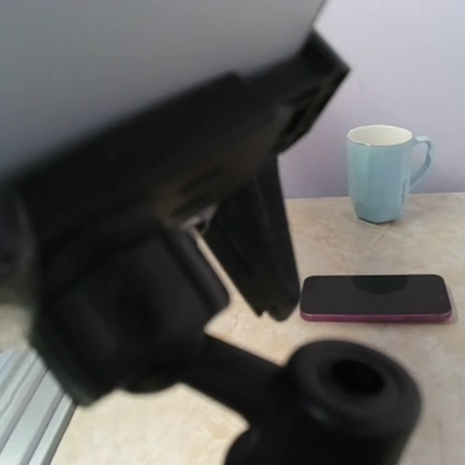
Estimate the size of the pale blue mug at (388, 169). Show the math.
True size ≈ 12.4 cm
Opposite edges: (388, 125), (388, 221)
Size in the image = 221 - 125 = 96 px
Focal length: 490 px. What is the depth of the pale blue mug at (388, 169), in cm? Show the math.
Distance from the camera = focal length · true size / size in the image = 490 · 12.4 / 96 = 63.3 cm
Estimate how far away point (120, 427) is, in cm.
37.5
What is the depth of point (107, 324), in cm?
6.5
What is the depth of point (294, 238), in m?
0.617
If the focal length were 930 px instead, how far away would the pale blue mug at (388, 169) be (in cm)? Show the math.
Distance from the camera = focal length · true size / size in the image = 930 · 12.4 / 96 = 120.1 cm
